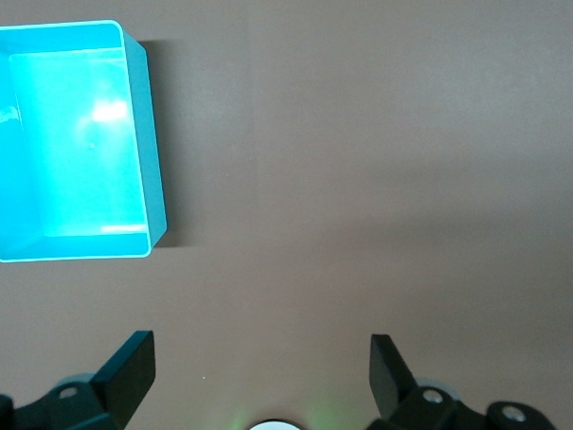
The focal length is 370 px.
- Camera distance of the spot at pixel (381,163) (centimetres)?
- 59.7 centimetres
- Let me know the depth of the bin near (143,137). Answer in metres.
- 0.537 metres
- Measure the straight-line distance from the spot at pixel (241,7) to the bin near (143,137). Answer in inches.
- 9.7 inches
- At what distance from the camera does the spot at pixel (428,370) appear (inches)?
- 26.8 inches
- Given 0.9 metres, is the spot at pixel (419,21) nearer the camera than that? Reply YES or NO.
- YES
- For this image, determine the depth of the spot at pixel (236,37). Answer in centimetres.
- 55.8 centimetres
